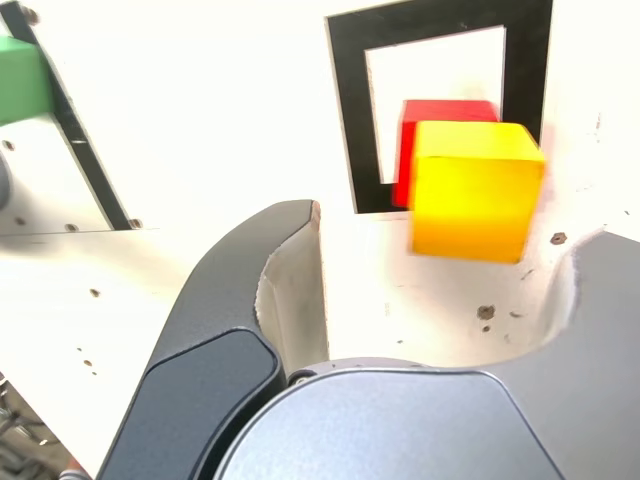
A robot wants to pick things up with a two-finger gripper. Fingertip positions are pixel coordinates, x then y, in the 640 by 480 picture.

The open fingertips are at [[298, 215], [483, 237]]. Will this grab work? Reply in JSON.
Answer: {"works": false, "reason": "finger_hits_object"}

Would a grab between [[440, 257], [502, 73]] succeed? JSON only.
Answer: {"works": true}

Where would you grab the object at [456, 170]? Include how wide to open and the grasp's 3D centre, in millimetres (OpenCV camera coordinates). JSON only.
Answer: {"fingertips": [[385, 172], [549, 182]], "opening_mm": 62, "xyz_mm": [58, -25, 153]}

